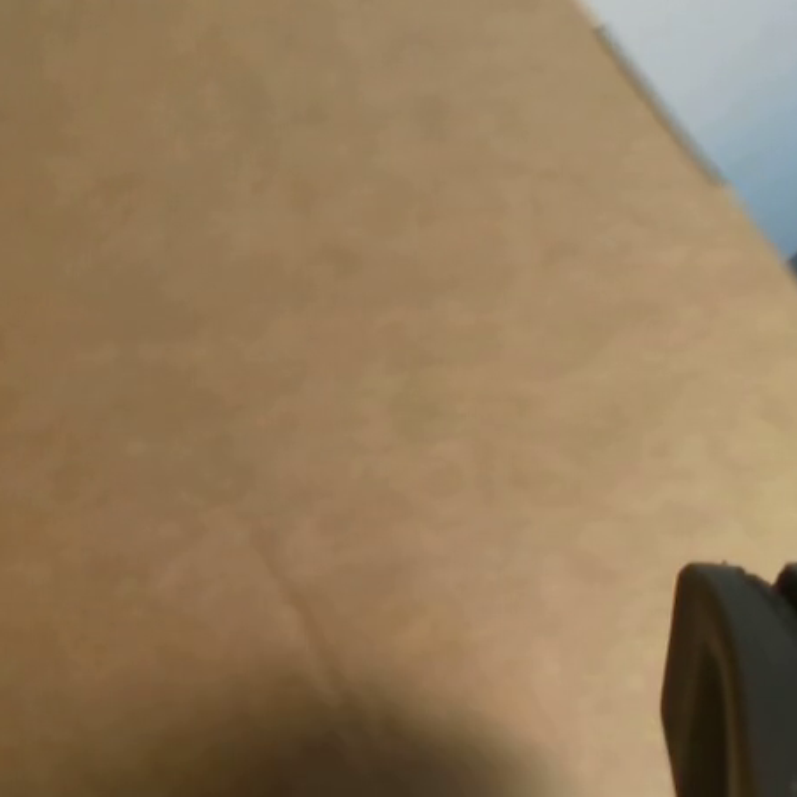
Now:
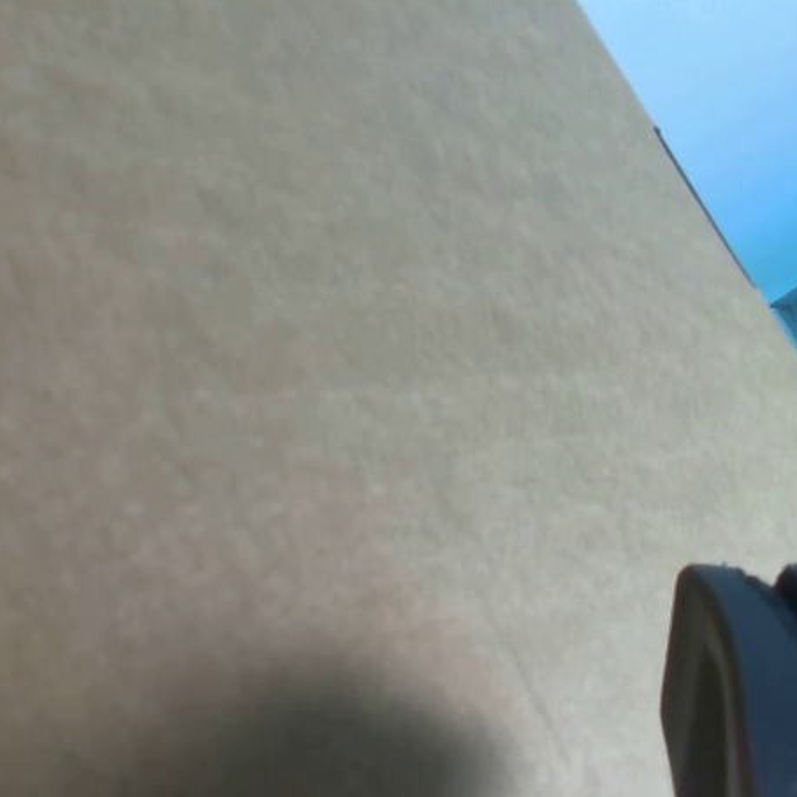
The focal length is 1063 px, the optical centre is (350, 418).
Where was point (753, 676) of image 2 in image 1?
on the gripper
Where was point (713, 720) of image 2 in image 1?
on the gripper
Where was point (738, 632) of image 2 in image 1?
on the gripper
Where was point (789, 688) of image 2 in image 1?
on the gripper
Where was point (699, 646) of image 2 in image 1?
on the gripper
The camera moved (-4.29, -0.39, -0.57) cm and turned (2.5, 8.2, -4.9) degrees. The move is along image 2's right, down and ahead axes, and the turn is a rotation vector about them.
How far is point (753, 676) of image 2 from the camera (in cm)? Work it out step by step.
Same point in image 1: it moves with the camera, so can't triangulate
Estimated depth ≈ 8.9 cm
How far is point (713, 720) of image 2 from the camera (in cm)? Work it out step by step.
Same point in image 1: it moves with the camera, so can't triangulate
Estimated depth ≈ 9.9 cm
